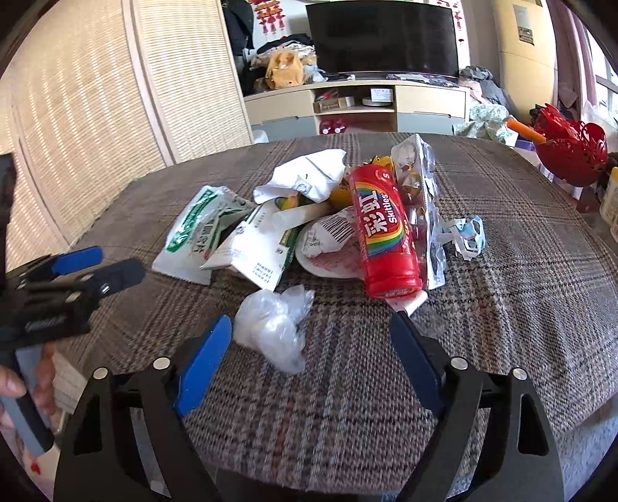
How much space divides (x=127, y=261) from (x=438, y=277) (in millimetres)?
210

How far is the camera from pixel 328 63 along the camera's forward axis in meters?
1.28

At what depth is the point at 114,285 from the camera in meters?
0.11

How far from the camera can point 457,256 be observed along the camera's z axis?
6.63 inches

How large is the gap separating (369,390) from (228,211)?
7.87 inches

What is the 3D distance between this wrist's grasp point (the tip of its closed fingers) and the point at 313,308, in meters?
0.03

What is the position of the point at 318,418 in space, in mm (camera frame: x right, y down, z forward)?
(5, 87, 105)

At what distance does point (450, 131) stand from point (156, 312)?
63.36 inches

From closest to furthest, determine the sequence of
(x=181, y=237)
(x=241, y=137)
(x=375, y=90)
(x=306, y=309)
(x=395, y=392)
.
(x=395, y=392)
(x=306, y=309)
(x=181, y=237)
(x=241, y=137)
(x=375, y=90)

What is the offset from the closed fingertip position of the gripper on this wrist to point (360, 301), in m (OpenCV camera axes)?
(0.033, -0.005, 0.028)

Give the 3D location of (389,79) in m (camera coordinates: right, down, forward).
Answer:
(0.474, -1.028, 1.061)

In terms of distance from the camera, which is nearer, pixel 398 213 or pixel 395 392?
pixel 395 392

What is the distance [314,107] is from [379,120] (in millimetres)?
430

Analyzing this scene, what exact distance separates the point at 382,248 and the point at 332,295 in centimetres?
5.2

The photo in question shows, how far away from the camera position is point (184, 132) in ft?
2.19

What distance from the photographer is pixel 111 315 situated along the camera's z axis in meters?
0.18

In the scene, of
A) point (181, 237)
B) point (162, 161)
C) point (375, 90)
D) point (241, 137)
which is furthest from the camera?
point (375, 90)

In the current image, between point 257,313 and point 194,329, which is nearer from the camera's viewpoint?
point 257,313

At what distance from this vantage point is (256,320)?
12.6cm

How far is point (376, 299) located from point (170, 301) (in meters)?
0.17

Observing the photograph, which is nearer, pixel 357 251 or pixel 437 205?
pixel 357 251

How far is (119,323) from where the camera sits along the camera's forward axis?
0.17 meters

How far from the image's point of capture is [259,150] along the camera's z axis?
0.45m

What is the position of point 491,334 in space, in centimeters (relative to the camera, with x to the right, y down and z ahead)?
(11.9, 5.2, 11.5)

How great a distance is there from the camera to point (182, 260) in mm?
196

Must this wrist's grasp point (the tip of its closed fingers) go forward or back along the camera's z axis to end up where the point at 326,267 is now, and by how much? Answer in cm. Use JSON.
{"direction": "forward", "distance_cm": 3.4}

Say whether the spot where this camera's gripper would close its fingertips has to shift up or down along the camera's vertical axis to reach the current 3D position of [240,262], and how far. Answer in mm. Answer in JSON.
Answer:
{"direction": "up", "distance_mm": 32}
